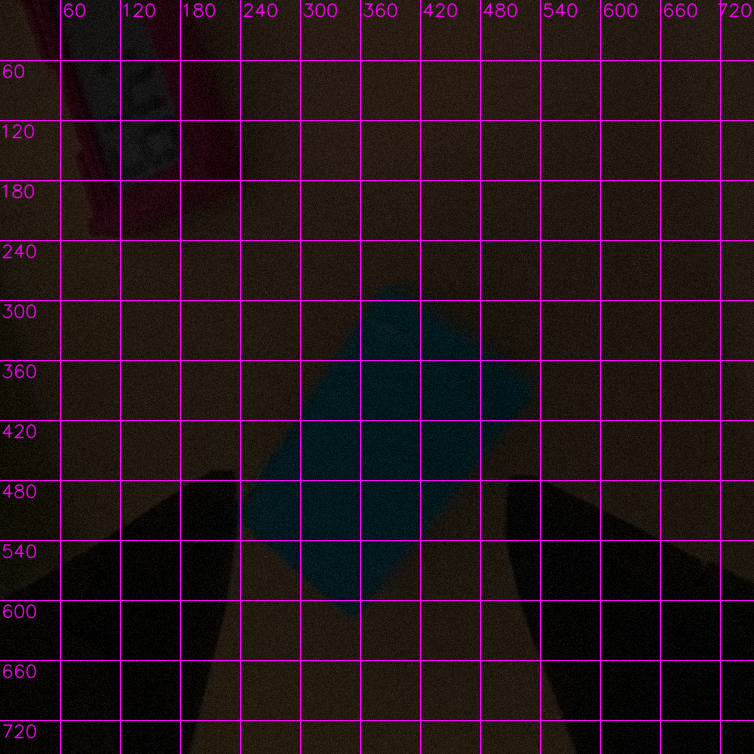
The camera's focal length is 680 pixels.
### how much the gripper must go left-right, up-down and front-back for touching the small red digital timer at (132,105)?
left 0.048 m, up 0.062 m, forward 0.064 m

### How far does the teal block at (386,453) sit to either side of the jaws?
right 0.006 m

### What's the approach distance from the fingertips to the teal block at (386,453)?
roughly 0.025 m

